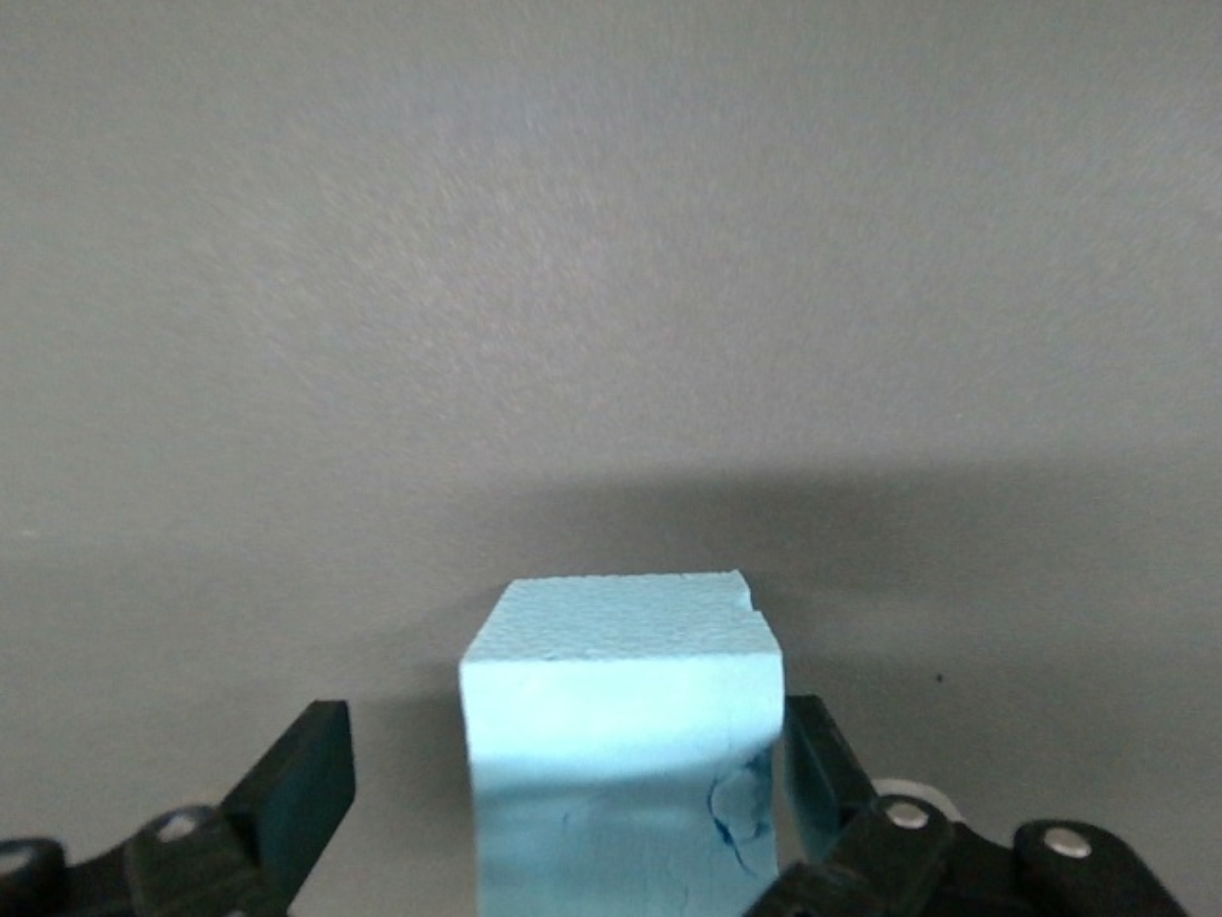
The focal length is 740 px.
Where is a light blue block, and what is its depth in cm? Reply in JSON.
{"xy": [625, 696], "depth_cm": 12.8}
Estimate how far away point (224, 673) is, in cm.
19.1
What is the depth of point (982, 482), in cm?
17.9
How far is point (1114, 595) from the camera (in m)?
0.18
